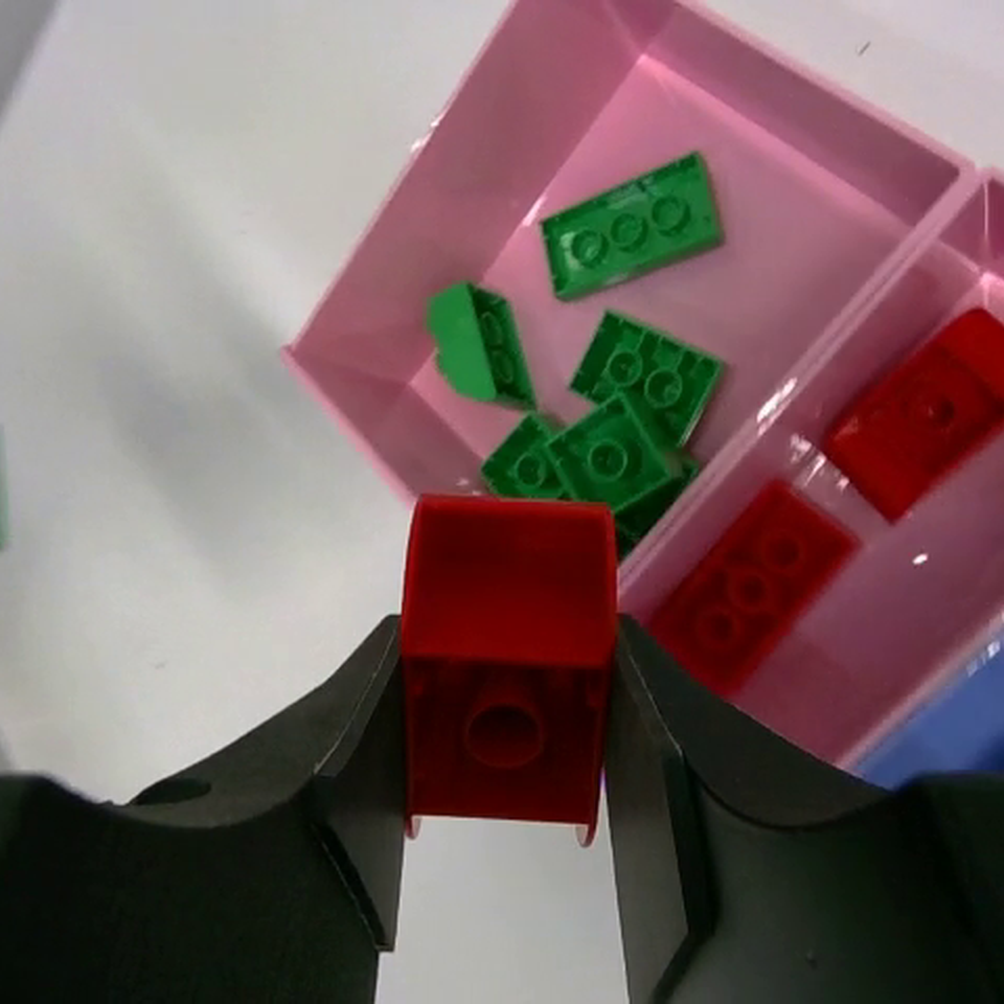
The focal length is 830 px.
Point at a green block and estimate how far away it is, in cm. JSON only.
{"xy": [653, 220], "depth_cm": 29.0}
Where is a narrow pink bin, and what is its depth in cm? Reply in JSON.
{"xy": [940, 580], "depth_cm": 25.2}
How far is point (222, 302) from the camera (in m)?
0.417
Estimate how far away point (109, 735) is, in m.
0.442
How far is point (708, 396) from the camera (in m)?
0.270
